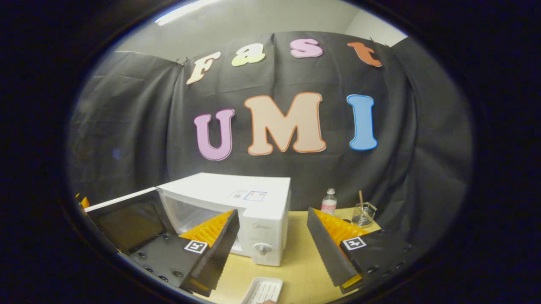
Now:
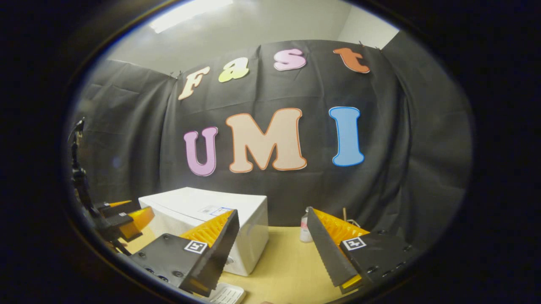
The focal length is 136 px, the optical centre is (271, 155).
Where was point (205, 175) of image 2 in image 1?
[219, 159]
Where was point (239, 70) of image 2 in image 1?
[254, 55]
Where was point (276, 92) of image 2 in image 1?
[295, 77]
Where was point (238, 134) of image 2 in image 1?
[257, 116]
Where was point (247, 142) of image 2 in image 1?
[268, 123]
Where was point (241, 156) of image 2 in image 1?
[261, 138]
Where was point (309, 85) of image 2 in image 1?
[327, 73]
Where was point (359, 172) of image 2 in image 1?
[373, 157]
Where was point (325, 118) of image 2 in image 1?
[343, 104]
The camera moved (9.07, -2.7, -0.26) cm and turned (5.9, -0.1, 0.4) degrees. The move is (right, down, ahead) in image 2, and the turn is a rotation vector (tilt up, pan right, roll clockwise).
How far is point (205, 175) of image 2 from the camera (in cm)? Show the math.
Match in image 1: (219, 159)
Lens distortion: too large to triangulate
Depth by eye ≈ 66.9 cm
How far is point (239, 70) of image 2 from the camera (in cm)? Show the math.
Match in image 1: (254, 55)
Lens distortion: too large to triangulate
Depth by eye ≈ 65.4 cm
